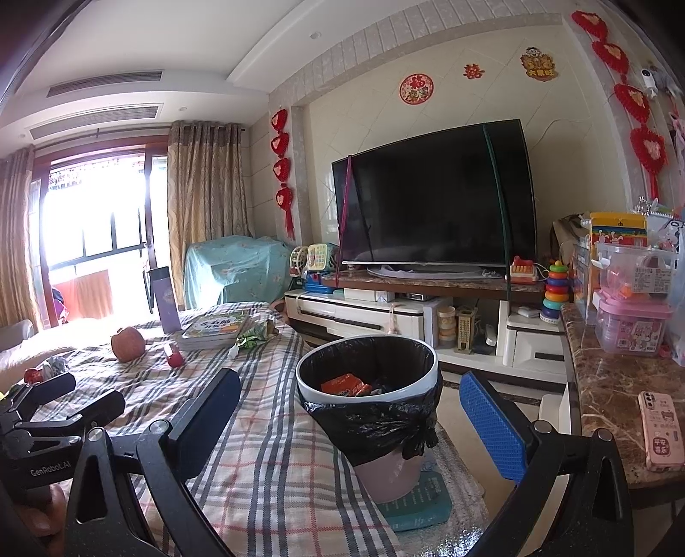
Do you think pixel (227, 194) or pixel (197, 306) is closer to the camera?
pixel (197, 306)
For pixel (292, 168) and pixel (261, 462), how much farther from the camera is the first? A rough figure will do.
approx. 1.8 m
pixel (280, 284) further than 0.9 m from cam
yes
camera to pixel (184, 120) distance pls
A rough figure will do.
approx. 2.0 m
